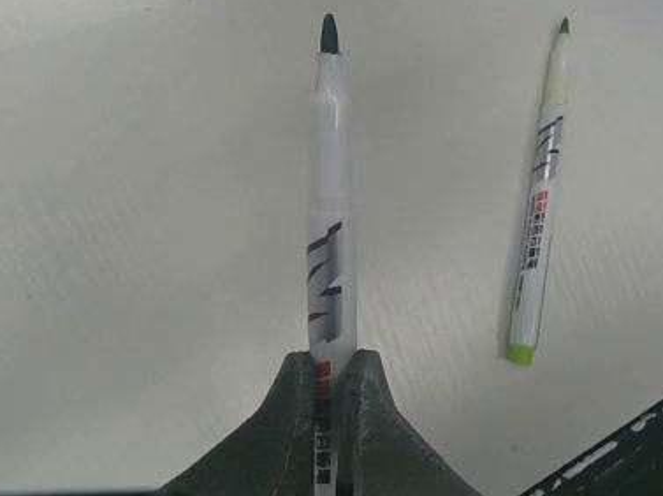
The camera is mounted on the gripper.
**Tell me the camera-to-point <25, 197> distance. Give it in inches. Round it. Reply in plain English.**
8 in or so.

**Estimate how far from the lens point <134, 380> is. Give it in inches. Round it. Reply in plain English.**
It's 9 in away.

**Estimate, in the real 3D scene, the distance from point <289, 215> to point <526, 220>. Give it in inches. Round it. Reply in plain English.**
I'd say 4 in.

